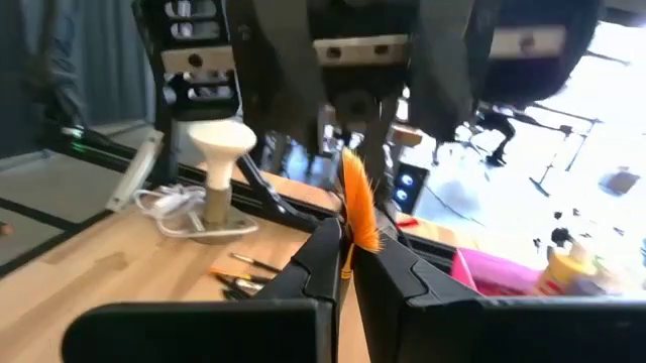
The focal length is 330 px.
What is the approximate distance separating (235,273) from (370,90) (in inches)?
14.77

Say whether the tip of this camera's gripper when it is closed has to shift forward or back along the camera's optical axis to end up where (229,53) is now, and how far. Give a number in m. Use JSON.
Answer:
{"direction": "forward", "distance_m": 0.029}

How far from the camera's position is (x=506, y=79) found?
0.456ft

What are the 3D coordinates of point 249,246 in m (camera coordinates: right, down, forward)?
(-0.111, 0.107, 0.514)

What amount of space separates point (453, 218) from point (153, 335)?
2873mm

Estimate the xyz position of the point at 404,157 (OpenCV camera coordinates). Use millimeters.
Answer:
(582, -144, 2300)

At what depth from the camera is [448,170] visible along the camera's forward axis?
376.9 cm

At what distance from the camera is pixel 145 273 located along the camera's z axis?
1.366 feet

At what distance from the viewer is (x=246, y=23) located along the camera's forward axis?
118 mm

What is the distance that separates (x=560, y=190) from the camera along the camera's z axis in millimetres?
3613

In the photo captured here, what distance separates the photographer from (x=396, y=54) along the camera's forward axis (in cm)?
13.8

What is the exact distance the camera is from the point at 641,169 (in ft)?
11.504

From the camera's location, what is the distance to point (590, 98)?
11.563ft

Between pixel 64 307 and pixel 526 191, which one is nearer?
pixel 64 307

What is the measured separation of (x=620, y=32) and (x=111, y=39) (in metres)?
4.846

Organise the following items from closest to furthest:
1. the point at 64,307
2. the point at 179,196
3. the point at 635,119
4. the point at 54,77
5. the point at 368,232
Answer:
the point at 368,232
the point at 64,307
the point at 179,196
the point at 54,77
the point at 635,119

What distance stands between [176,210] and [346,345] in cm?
33.5

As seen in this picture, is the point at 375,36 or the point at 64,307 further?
the point at 64,307

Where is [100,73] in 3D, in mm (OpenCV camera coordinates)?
(-1836, -876, 2704)

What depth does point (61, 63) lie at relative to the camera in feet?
1.951

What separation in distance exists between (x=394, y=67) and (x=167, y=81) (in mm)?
102

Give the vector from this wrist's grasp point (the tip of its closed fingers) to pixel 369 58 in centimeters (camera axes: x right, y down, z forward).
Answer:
(1.0, -6.9, 3.0)

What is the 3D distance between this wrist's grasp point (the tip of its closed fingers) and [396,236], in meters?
0.502

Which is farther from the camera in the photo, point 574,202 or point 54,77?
point 574,202

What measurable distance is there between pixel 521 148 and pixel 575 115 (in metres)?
0.627

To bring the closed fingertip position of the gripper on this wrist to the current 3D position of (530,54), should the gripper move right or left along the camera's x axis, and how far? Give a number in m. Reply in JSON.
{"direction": "right", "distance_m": 0.078}

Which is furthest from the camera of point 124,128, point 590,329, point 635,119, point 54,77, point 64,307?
point 635,119
